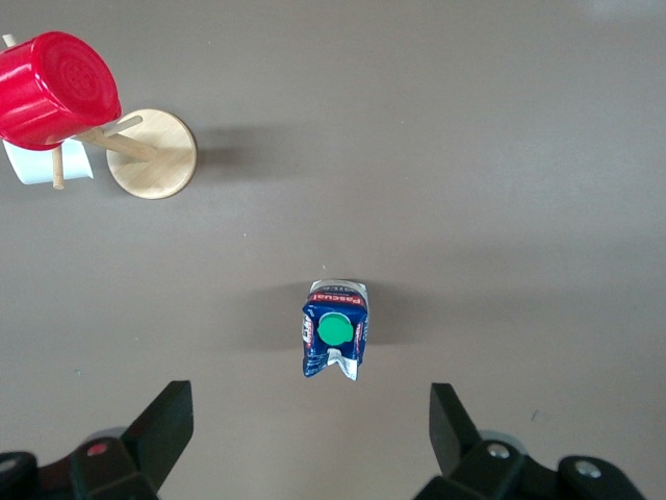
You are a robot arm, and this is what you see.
**Question:** Is the pointing axis of your fingers within 0.4 in of the dark blue milk carton near x=336, y=311?
**Answer:** Nope.

**Question:** How far forward must the end effector still travel before its fingertips come level with the dark blue milk carton near x=336, y=311, in inches? Just the number.
**Answer:** 9.7

